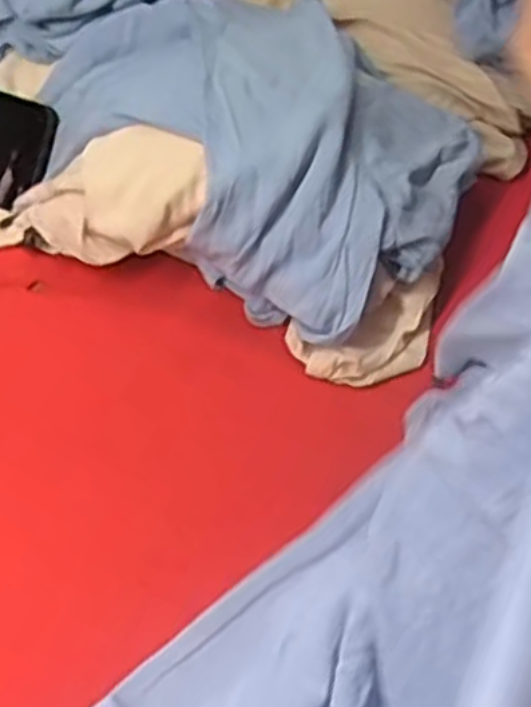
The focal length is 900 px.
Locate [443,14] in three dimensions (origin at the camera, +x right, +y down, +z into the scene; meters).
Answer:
(0.141, -0.270, 0.701)

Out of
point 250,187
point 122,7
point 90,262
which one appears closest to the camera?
point 250,187

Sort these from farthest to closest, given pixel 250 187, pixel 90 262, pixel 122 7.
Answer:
pixel 122 7 > pixel 90 262 > pixel 250 187

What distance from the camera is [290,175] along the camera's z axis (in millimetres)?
560

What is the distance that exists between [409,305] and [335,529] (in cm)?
20.0

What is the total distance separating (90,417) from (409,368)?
0.207 m

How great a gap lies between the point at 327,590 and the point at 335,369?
16.6 centimetres

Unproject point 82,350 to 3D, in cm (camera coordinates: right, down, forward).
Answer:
(-11.9, -0.2, 61.5)

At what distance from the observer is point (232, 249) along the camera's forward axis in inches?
22.36

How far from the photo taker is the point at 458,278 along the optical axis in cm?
62.2

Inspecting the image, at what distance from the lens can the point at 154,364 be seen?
0.607m

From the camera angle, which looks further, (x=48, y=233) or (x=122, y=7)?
(x=122, y=7)

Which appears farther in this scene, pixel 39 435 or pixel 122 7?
pixel 122 7

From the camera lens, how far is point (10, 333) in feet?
2.034

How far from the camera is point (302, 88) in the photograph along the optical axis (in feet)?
1.956

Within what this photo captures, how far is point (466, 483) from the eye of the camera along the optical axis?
15.01 inches

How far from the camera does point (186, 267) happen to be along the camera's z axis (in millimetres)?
639

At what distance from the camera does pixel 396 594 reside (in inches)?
16.30

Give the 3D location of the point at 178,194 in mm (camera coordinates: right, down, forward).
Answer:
(-54, -100, 574)

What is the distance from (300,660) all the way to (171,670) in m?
0.065

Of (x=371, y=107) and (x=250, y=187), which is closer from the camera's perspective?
(x=250, y=187)

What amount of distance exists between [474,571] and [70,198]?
1.185 ft

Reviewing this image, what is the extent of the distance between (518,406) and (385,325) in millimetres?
250
